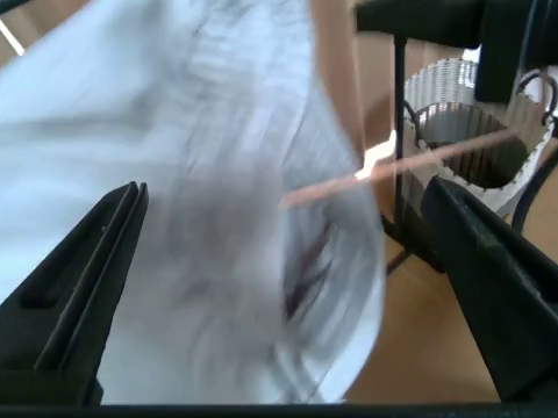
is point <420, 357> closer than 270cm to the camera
yes
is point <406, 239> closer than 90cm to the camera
no
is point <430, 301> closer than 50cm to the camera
no
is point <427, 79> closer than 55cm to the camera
no
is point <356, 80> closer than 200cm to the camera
yes
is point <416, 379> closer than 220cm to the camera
yes
